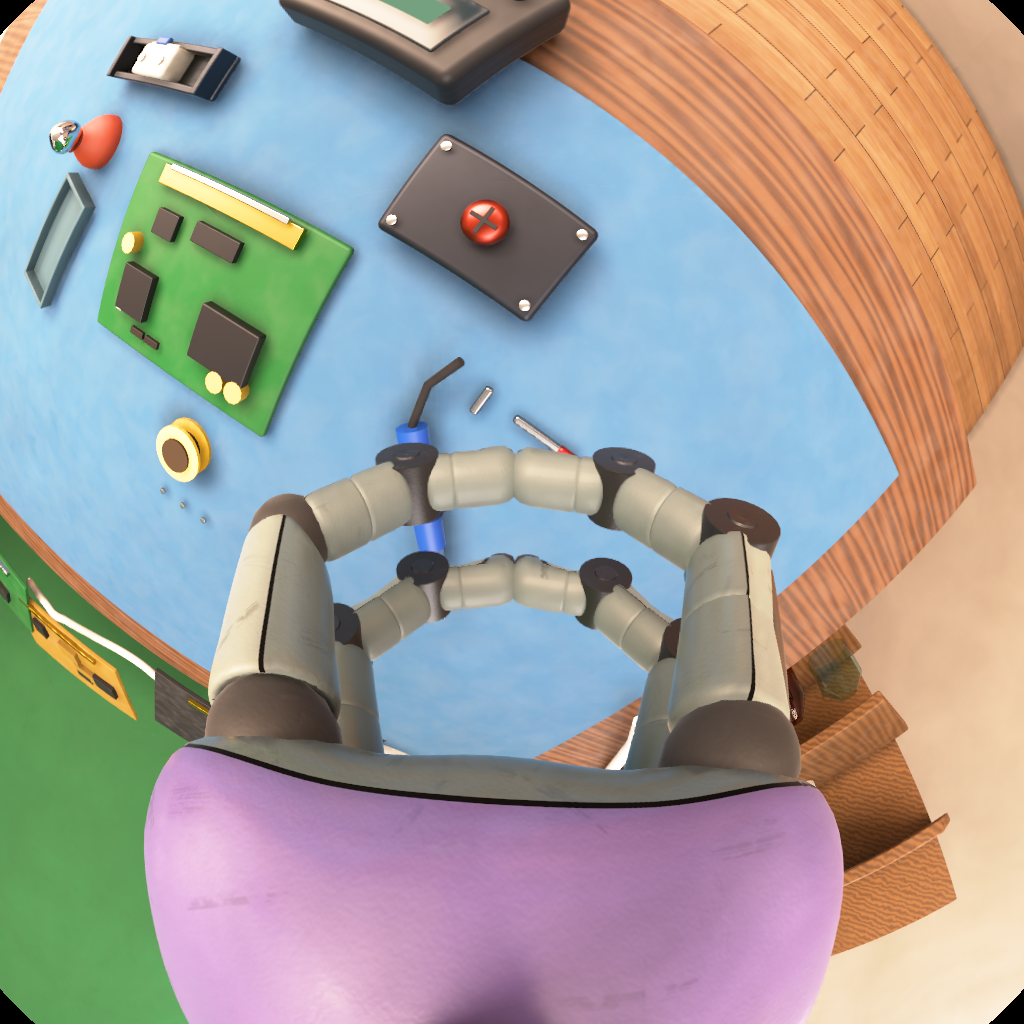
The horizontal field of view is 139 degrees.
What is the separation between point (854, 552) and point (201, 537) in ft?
2.823

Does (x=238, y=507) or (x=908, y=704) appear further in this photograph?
(x=908, y=704)

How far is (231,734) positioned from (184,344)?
0.432m

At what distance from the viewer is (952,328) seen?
828mm

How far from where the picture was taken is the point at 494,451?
0.105 metres

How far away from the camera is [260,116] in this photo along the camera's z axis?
19.9cm

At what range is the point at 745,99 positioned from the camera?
193 mm

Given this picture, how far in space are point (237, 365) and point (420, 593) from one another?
0.324m

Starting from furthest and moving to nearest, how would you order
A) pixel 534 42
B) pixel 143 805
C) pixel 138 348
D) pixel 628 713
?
pixel 143 805
pixel 628 713
pixel 138 348
pixel 534 42

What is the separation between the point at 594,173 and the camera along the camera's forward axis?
0.800 ft

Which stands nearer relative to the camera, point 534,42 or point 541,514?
point 534,42

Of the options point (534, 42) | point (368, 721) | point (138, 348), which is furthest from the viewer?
point (138, 348)

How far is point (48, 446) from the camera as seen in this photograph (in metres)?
0.360

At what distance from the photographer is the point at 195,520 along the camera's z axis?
42.2 cm

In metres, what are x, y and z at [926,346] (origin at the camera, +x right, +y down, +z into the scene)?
(0.473, -0.189, 0.287)

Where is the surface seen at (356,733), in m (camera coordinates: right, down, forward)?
(-0.032, 0.046, 0.075)

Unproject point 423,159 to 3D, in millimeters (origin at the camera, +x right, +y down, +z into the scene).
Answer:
(-63, -250, 221)

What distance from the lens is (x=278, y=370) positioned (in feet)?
1.052

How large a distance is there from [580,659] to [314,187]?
592 mm

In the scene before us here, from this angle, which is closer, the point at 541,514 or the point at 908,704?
the point at 541,514

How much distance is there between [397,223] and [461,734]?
70.7 centimetres

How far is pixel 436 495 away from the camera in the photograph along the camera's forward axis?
101 mm

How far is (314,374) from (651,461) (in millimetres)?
332
